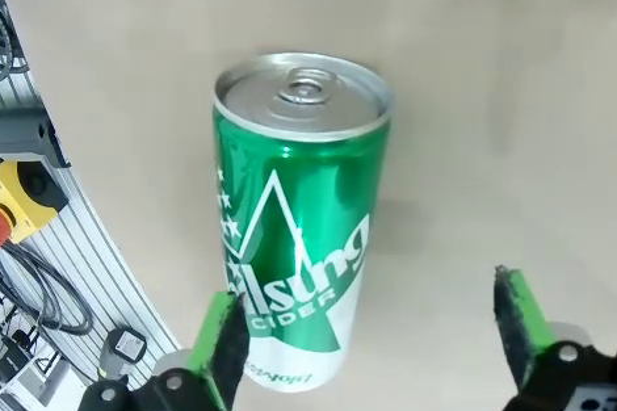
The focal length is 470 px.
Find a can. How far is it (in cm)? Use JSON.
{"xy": [299, 118], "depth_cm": 11.7}
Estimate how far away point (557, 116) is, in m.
0.146
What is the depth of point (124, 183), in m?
0.196
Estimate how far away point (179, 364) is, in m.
0.099
